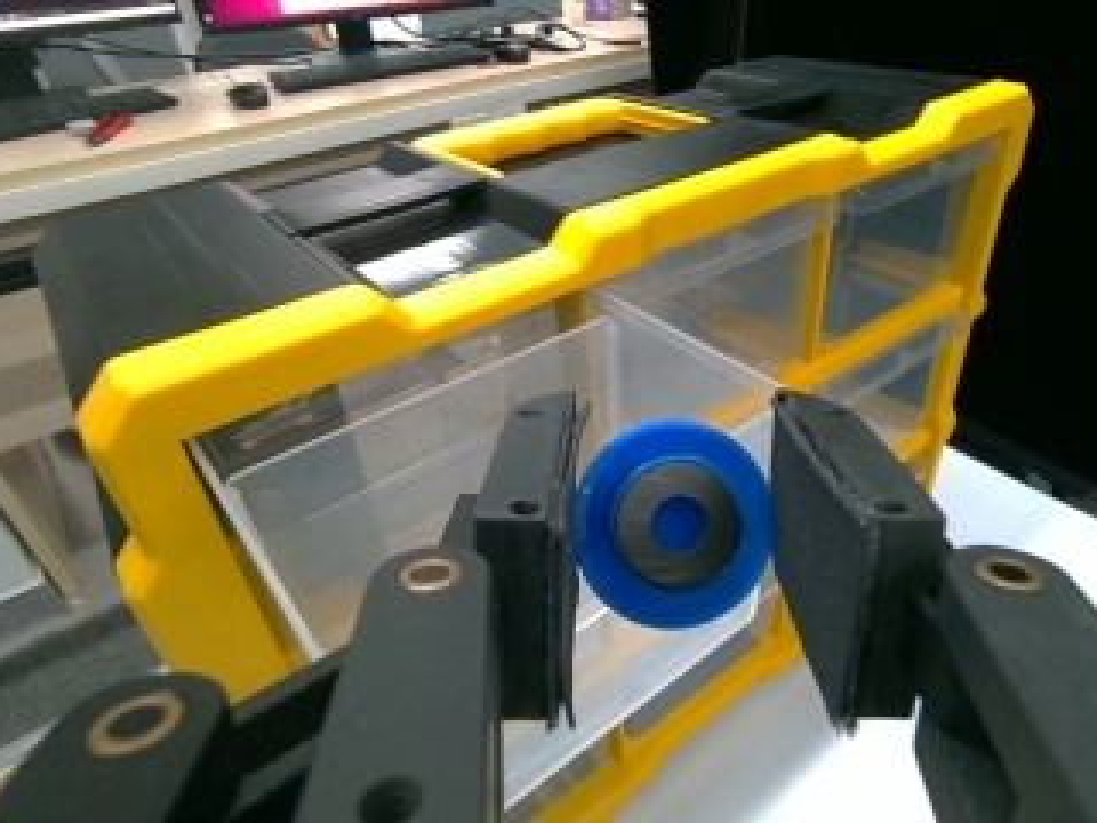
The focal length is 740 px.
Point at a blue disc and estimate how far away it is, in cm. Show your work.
Location: (663, 447)
Opposite edges: (673, 420), (673, 625)
Size in the image = 625 - 420 = 205 px
Real size: about 3.0 cm
Depth = focal length * real size / size in the image = 740 * 3.0 / 205 = 10.8 cm
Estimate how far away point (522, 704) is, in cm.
8.0
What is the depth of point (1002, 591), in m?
0.066
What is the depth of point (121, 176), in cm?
111.0
